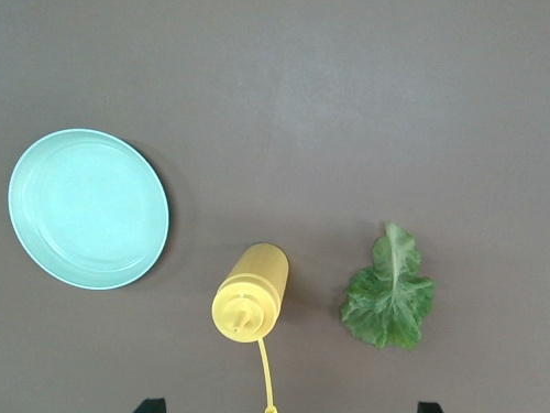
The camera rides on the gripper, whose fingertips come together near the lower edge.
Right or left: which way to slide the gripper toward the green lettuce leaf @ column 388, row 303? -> It's right for the green lettuce leaf @ column 388, row 303.
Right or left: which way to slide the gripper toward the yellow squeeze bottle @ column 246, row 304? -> It's left for the yellow squeeze bottle @ column 246, row 304.
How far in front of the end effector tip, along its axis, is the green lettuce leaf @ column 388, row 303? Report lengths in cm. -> Around 38 centimetres forward.
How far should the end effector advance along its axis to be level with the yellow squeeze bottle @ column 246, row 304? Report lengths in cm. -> About 23 centimetres along the axis.
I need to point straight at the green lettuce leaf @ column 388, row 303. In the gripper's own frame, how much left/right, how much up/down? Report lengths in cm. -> Move 10 centimetres right and 5 centimetres down.
